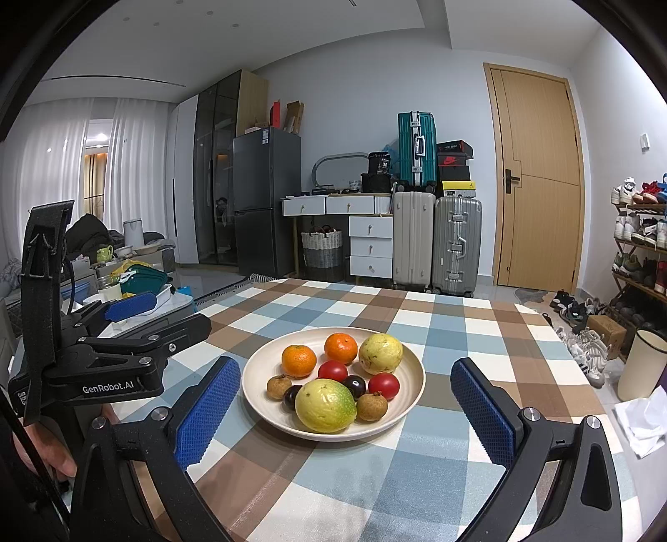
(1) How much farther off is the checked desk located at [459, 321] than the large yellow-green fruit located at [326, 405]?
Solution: Roughly 25.8 cm
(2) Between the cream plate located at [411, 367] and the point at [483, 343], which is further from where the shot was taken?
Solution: The point at [483, 343]
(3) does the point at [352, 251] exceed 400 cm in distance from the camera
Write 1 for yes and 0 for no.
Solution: 0
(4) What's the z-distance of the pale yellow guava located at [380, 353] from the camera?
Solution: Roughly 28.4 cm
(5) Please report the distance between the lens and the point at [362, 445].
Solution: Roughly 20.4 cm
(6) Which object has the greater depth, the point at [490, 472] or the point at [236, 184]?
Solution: The point at [236, 184]
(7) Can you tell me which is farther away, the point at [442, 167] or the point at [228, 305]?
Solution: The point at [442, 167]
